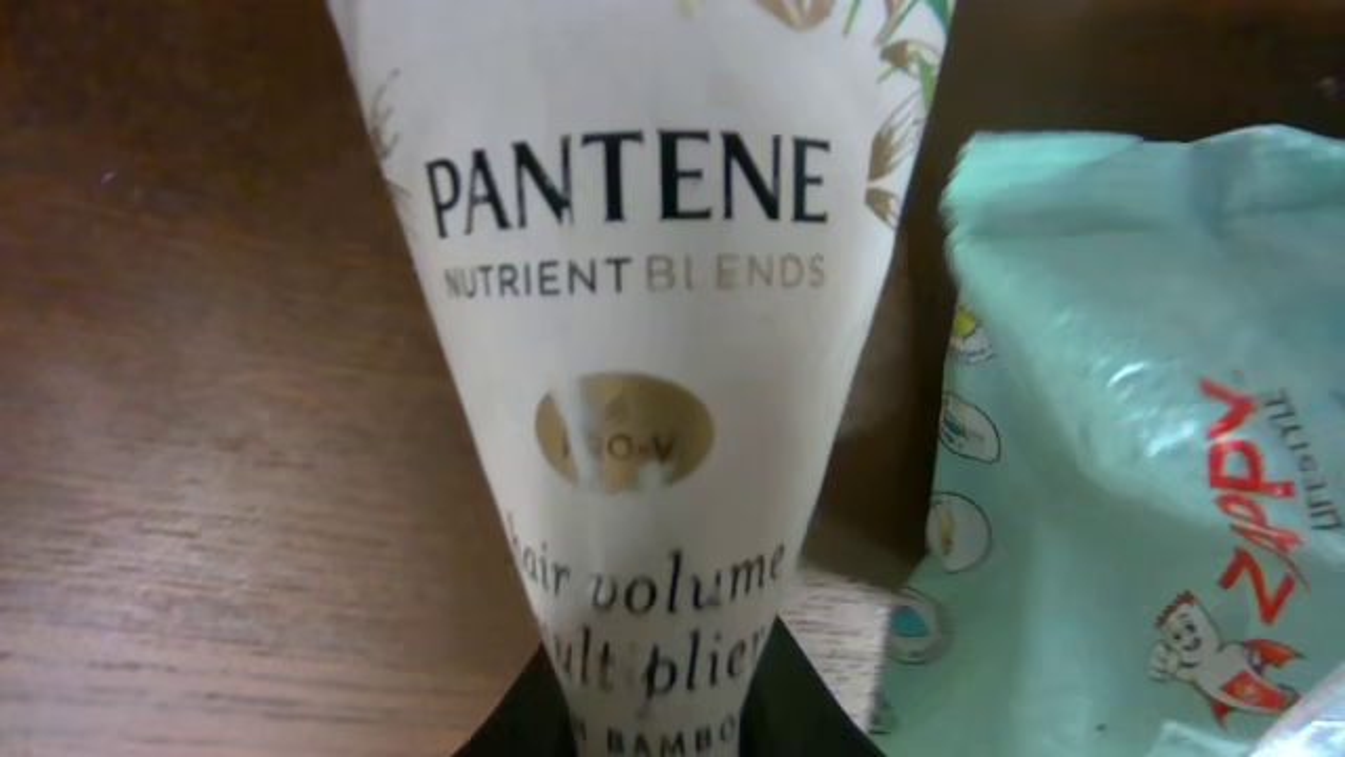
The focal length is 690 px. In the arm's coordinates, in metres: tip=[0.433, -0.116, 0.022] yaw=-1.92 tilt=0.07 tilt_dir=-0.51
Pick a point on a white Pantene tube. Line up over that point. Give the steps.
White Pantene tube: at (646, 150)
Spot straight below the gripper: (669, 507)
Error right in the picture: about -0.002 m
Error up in the picture: about 0.064 m
Picture right, in the arm's axes = (cos(yaw), sin(yaw)) = (cos(-1.92), sin(-1.92)) = (-0.342, -0.940)
Picture up, in the arm's axes = (-sin(yaw), cos(yaw)) = (0.940, -0.342)
Move = error right * picture right + error up * picture up = -0.002 * (-0.342, -0.940) + 0.064 * (0.940, -0.342) = (0.061, -0.020) m
New position = tip + move = (0.433, -0.116) + (0.061, -0.020) = (0.494, -0.136) m
Length of the move = sqrt(0.061^2 + (-0.020)^2) = 0.064 m
Lined up before moving (within 0.02 m)? 0.064 >= 0.02, so no
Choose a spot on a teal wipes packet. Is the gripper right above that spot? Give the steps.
Teal wipes packet: at (1119, 619)
Spot straight below the gripper: (669, 507)
Error right in the picture: about 0.068 m
Error up in the picture: about -0.004 m
Picture right, in the arm's axes = (cos(yaw), sin(yaw)) = (cos(-1.92), sin(-1.92)) = (-0.342, -0.940)
Picture up, in the arm's axes = (-sin(yaw), cos(yaw)) = (0.940, -0.342)
Move = error right * picture right + error up * picture up = 0.068 * (-0.342, -0.940) + (-0.004) * (0.940, -0.342) = (-0.027, -0.063) m
New position = tip + move = (0.433, -0.116) + (-0.027, -0.063) = (0.406, -0.179) m
Length of the move = sqrt((-0.027)^2 + (-0.063)^2) = 0.069 m
Lined up (within 0.02 m)? 0.069 >= 0.02, so no
